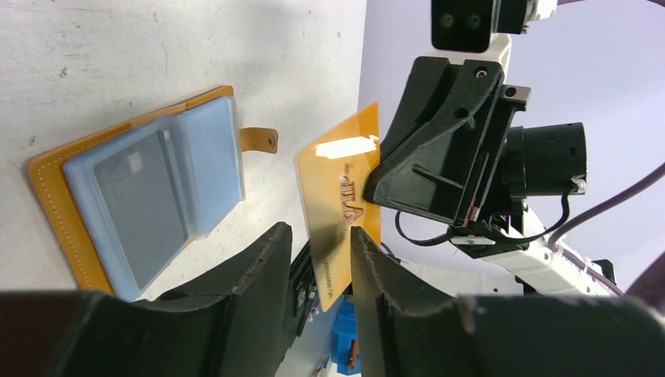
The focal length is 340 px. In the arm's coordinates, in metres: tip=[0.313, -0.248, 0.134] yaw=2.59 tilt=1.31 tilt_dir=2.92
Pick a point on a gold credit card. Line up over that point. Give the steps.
Gold credit card: at (336, 162)
Going straight down, the gripper lands at: (112, 191)
Error right in the image: about 0.005 m
Error up in the image: about 0.032 m
Image right, in the arm's axes = (cos(yaw), sin(yaw)) = (cos(2.59), sin(2.59)) = (-0.852, 0.524)
Image up, in the arm's axes = (-sin(yaw), cos(yaw)) = (-0.524, -0.852)
Move = error right * image right + error up * image up = 0.005 * (-0.852, 0.524) + 0.032 * (-0.524, -0.852) = (-0.021, -0.025) m
Target = tip + move = (0.313, -0.248) + (-0.021, -0.025) = (0.292, -0.273) m
Length of the move = sqrt((-0.021)^2 + (-0.025)^2) = 0.033 m
Lined up to begin with (within 0.02 m)? 0.033 >= 0.02, so no
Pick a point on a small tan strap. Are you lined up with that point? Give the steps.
Small tan strap: at (257, 137)
Going straight down, the gripper lands at: (112, 191)
Error right in the image: about 0.136 m
Error up in the image: about -0.025 m (as if seen from straight overhead; perspective puts the point's pixel above the landing spot)
Image right, in the arm's axes = (cos(yaw), sin(yaw)) = (cos(2.59), sin(2.59)) = (-0.852, 0.524)
Image up, in the arm's axes = (-sin(yaw), cos(yaw)) = (-0.524, -0.852)
Move = error right * image right + error up * image up = 0.136 * (-0.852, 0.524) + (-0.025) * (-0.524, -0.852) = (-0.103, 0.093) m
Target = tip + move = (0.313, -0.248) + (-0.103, 0.093) = (0.210, -0.155) m
Length of the move = sqrt((-0.103)^2 + 0.093^2) = 0.139 m
Lined up (within 0.02 m)? 0.139 >= 0.02, so no
